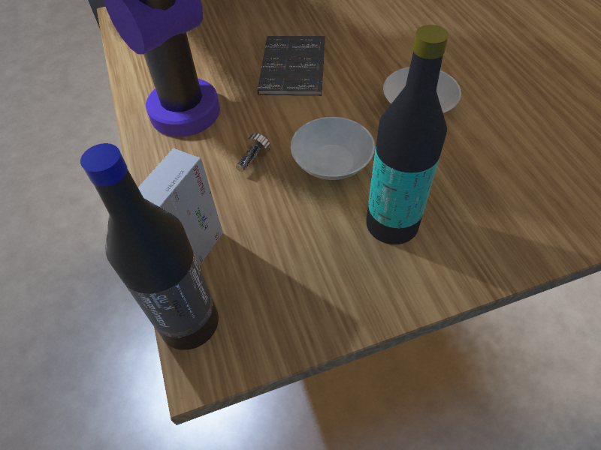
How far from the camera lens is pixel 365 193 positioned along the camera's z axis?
0.72 m

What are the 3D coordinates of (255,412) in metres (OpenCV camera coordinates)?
(-0.111, 0.458, 1.149)

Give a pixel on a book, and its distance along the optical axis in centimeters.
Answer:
(292,66), 89.2 centimeters

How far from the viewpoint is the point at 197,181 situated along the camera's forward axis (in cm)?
57.1

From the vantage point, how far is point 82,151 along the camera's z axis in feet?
5.58

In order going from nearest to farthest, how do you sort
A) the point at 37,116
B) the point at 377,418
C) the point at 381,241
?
the point at 381,241
the point at 377,418
the point at 37,116

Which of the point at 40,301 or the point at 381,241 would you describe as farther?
the point at 40,301

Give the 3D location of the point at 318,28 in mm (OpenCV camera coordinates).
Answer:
(38, -410, 983)

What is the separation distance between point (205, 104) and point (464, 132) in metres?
0.44

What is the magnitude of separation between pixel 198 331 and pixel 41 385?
88.9cm

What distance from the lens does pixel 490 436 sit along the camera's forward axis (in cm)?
110.0

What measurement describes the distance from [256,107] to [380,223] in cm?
34.7

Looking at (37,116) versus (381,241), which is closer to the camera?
(381,241)

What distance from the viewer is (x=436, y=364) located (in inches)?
47.34

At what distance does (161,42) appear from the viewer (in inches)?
26.75

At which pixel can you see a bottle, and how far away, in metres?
(152,254), 0.426 metres

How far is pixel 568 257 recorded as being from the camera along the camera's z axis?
64.2 centimetres

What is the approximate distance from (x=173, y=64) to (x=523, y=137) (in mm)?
574

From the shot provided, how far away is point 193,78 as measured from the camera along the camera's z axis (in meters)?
0.76
